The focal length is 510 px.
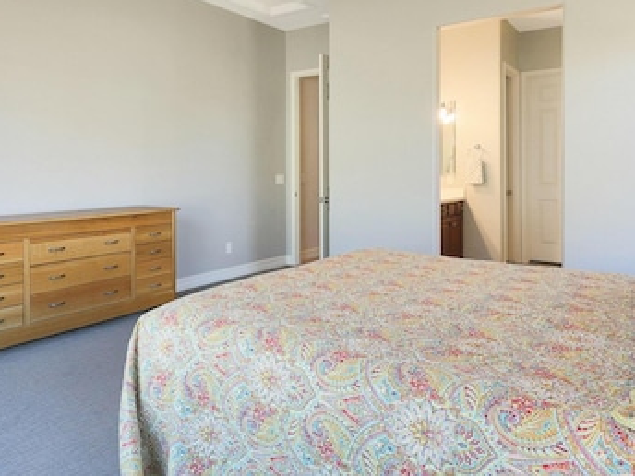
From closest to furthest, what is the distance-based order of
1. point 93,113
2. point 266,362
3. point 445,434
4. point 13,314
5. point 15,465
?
point 445,434 < point 266,362 < point 15,465 < point 13,314 < point 93,113

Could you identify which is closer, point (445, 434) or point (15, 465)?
point (445, 434)

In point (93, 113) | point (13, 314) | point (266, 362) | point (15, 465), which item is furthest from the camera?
point (93, 113)

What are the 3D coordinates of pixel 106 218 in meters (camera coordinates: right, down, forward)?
(-1.53, -0.14, 3.50)

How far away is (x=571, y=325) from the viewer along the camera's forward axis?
70.5 inches

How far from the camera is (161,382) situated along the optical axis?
64.8 inches

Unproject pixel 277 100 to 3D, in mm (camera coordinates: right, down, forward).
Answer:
(-491, -1642, 5964)

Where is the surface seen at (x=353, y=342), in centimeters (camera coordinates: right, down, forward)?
(8, 28, 151)

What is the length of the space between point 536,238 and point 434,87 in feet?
10.6

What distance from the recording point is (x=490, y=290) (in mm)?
2219

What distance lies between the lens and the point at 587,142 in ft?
12.7

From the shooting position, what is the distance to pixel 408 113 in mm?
4373

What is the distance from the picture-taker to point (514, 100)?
653 cm

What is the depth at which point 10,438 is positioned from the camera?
7.17 ft

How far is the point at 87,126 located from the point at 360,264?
8.58 feet

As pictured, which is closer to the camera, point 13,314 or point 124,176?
point 13,314

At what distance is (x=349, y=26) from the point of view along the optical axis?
4.56 metres

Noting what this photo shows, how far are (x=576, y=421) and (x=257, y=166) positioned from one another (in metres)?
4.90

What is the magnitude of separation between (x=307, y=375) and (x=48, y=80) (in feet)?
10.8

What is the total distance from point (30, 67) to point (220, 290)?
8.76 ft

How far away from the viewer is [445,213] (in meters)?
5.39

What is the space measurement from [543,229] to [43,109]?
575cm

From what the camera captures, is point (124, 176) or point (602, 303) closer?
point (602, 303)
